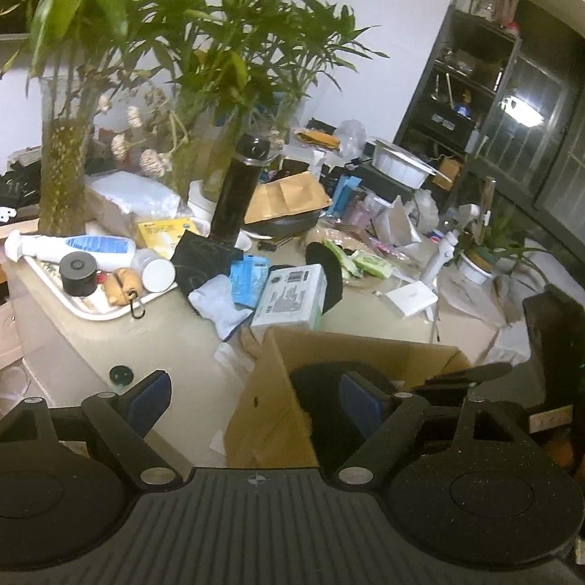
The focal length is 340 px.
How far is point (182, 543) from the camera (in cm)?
4.3
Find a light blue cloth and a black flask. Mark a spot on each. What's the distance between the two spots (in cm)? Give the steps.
Light blue cloth: at (214, 302), depth ≈ 49.2 cm
Black flask: at (241, 189), depth ≈ 62.0 cm
Gap across the image ≈ 21.8 cm
Depth gap = 62.0 - 49.2 = 12.8 cm
Straight-line distance = sqrt(gap across the image^2 + depth gap^2) = sqrt(21.8^2 + 12.8^2) = 25.3 cm
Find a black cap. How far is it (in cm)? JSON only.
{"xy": [331, 275], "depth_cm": 56.8}
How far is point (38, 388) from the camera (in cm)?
70.2
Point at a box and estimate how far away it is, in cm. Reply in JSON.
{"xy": [349, 347], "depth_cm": 31.2}
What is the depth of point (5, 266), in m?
0.501
